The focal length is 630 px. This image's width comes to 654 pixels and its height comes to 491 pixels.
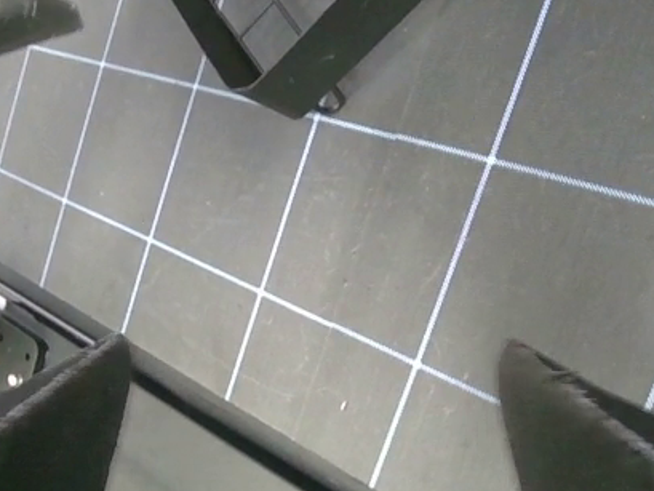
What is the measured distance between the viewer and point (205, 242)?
0.40 metres

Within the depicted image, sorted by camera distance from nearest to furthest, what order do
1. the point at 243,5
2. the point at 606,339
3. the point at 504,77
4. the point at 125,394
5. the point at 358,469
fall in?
the point at 125,394 → the point at 606,339 → the point at 504,77 → the point at 358,469 → the point at 243,5

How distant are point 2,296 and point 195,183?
0.738ft

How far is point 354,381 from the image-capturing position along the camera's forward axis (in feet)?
1.10

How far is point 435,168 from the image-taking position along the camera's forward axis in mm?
323

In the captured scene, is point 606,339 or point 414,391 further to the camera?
point 414,391

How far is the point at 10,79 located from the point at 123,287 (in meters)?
0.24

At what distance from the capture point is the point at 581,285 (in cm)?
28.0

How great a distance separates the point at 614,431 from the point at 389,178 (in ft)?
0.84

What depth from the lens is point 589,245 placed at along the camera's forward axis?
0.919ft

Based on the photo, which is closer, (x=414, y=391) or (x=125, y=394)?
(x=125, y=394)

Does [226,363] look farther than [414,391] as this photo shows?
Yes

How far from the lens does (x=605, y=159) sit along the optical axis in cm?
28.0

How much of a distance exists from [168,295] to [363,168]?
16.3 centimetres

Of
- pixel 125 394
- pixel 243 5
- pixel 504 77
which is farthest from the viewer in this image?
pixel 243 5

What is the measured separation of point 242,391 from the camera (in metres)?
0.38

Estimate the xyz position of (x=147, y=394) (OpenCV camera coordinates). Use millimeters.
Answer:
(-121, 101, 419)

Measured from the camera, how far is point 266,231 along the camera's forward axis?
14.91 inches

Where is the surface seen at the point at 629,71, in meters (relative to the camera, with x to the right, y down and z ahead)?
(0.133, -0.077, 0.279)

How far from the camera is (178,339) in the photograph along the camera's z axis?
1.341 ft

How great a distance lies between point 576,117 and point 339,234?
134 mm

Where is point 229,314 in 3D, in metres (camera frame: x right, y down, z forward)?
(-0.061, 0.043, 0.387)

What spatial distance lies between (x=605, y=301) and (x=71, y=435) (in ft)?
0.77
